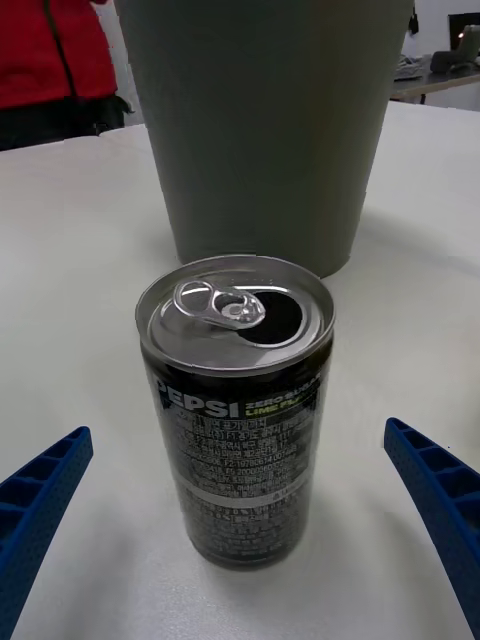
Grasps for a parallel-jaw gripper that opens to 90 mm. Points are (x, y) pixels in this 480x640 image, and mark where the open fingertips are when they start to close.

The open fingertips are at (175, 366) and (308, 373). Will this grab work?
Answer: No

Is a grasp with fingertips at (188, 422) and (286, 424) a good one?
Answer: No

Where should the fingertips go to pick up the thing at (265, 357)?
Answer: [[120, 390], [358, 375]]

